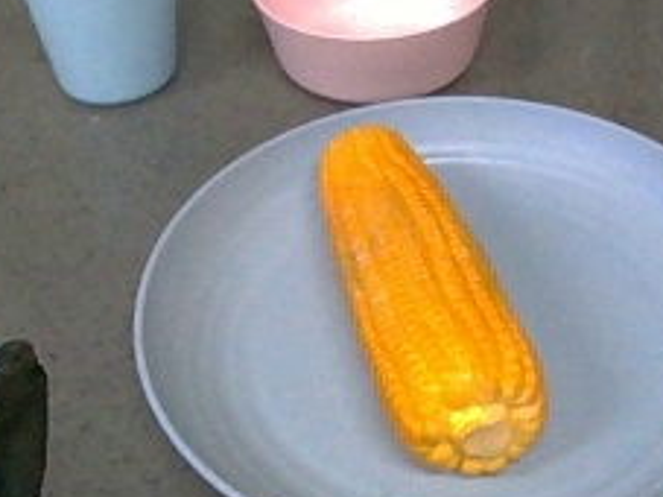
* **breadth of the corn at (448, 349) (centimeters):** 5
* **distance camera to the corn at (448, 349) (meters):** 0.35
